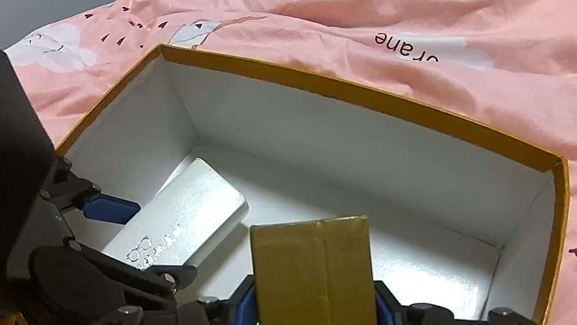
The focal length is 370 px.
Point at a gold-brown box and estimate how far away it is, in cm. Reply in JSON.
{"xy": [318, 301], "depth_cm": 11.7}
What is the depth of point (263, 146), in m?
0.298
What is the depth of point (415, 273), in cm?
25.5
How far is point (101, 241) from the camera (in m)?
0.247
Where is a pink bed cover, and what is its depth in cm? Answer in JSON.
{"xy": [471, 29], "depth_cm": 39.6}
